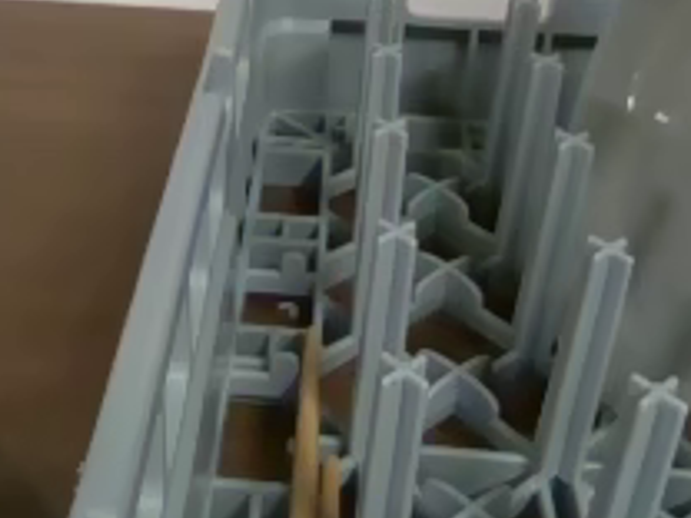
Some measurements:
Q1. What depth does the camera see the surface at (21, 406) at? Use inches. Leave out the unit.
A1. 13.7

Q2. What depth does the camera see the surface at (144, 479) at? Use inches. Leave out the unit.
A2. 8.3

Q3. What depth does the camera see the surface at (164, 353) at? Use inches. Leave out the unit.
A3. 9.0

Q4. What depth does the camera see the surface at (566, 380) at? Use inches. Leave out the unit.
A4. 11.9

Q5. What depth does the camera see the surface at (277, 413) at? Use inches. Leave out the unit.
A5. 13.7

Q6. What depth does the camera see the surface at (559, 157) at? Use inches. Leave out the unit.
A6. 12.8

